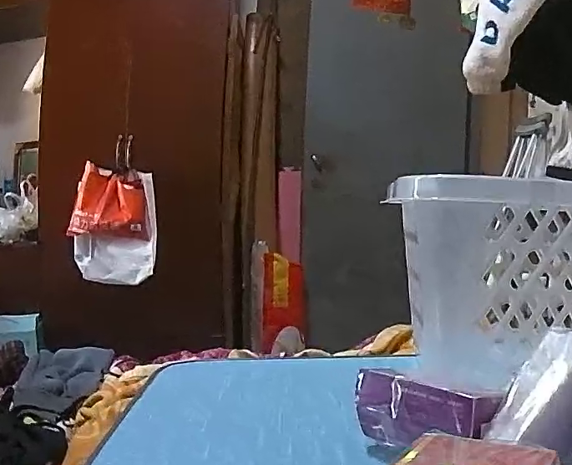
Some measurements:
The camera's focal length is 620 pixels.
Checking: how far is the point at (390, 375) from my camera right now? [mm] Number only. 269
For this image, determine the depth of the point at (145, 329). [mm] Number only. 2417
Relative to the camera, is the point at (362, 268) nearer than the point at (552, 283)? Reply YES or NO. NO
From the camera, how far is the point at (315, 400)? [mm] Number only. 354
